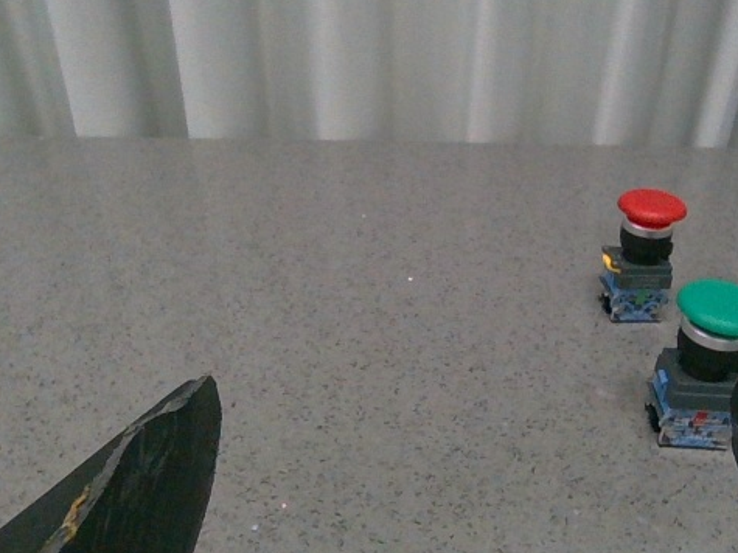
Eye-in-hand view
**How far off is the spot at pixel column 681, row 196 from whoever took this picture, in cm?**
~53.7 cm.

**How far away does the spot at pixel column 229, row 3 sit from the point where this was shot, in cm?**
~63.0 cm.

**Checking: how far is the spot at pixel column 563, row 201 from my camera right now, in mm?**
~531 mm.

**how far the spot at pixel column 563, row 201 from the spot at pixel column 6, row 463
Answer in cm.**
~43.7 cm.

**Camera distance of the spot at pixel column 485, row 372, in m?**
~0.340 m.

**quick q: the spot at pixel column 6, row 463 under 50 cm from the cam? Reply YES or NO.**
YES.

